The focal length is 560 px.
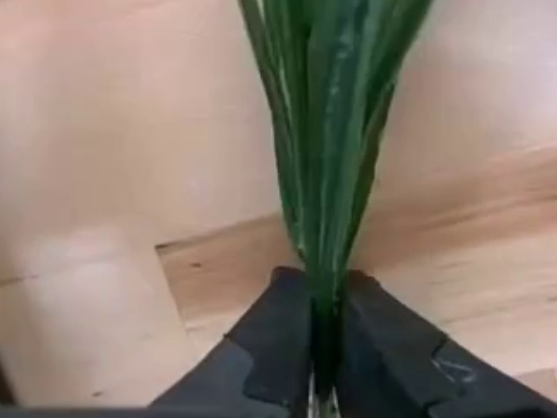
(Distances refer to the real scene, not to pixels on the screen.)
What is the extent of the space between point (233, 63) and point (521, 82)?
0.050 m

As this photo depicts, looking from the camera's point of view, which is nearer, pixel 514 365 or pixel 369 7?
pixel 369 7

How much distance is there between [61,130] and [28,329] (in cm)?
4.4

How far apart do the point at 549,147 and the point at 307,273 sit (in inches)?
1.85

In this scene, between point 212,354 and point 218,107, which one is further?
point 218,107

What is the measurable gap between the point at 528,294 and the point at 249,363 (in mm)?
62

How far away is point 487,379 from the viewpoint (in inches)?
2.54

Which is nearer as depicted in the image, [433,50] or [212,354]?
[212,354]

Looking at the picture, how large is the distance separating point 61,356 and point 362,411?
2.84 inches

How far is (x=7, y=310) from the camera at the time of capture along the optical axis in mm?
118

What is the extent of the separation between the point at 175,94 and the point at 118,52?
0.013 m

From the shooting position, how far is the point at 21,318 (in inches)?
4.65

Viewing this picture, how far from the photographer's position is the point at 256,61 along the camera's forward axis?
3.87 inches

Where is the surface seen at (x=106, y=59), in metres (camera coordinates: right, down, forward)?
(-0.032, -0.028, 0.102)

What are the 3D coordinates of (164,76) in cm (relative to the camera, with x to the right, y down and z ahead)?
(-2.1, -2.4, 10.1)

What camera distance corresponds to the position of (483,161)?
99 mm

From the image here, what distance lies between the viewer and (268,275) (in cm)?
10.9

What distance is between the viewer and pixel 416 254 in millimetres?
105

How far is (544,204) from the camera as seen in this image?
10.0 centimetres

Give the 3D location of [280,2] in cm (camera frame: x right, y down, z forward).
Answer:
(0.0, -3.3, 8.8)

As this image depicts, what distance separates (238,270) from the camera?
11.0 cm
